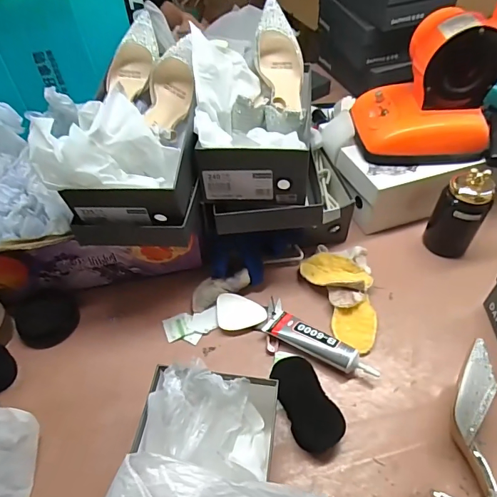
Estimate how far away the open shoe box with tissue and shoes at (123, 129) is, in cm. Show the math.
Endpoints: (143, 10), (143, 225)
Actual size: about 31.8 cm
Apparent size = 225 - 10 = 215 px
Focal length: about 410 px
Distance = focal length * actual size / apparent size = 410 * 31.8 / 215 = 60.6 cm
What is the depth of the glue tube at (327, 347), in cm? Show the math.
Endpoints: (268, 318), (378, 376)
Actual size: about 18.7 cm
Apparent size = sqrt((378 - 268)^2 + (376 - 318)^2) = 124 px
Distance = focal length * actual size / apparent size = 410 * 18.7 / 124 = 61.8 cm
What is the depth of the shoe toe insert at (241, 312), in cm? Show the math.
Endpoints: (216, 313), (267, 313)
Actual size: about 8.3 cm
Apparent size = 267 - 216 = 51 px
Distance = focal length * actual size / apparent size = 410 * 8.3 / 51 = 66.7 cm
